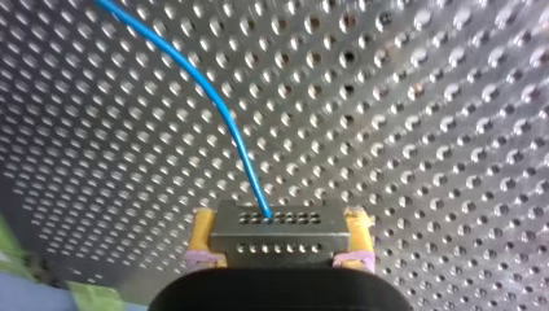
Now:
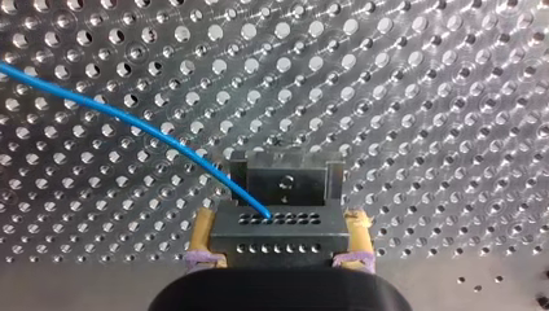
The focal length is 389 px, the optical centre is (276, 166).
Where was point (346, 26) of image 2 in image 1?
out of view
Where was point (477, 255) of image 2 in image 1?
out of view
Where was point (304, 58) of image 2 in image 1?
out of view
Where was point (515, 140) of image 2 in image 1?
out of view
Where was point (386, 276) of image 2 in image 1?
out of view
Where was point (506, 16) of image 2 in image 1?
out of view
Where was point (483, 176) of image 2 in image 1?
out of view
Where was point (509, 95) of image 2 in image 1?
out of view
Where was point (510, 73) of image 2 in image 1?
out of view
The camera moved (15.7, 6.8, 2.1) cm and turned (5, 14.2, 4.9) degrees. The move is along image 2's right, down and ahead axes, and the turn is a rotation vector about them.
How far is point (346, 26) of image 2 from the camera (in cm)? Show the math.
Match in image 1: out of view, so can't triangulate
Depth by eye ≈ 23.3 cm
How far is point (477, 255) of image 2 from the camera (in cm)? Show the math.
Match in image 1: out of view, so can't triangulate
Depth by eye ≈ 30.9 cm
